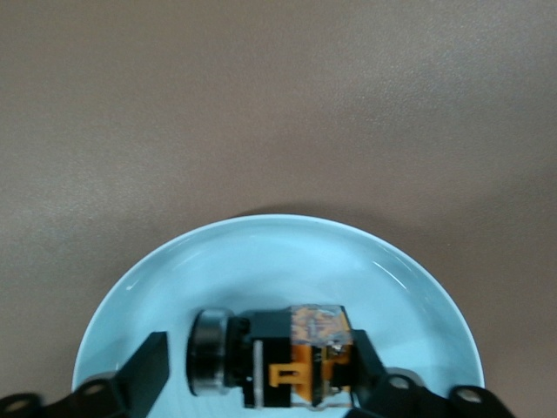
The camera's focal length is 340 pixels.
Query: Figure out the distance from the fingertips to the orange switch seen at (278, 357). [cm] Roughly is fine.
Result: 3 centimeters
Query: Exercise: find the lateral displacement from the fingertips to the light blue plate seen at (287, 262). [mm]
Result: Right by 13 millimeters
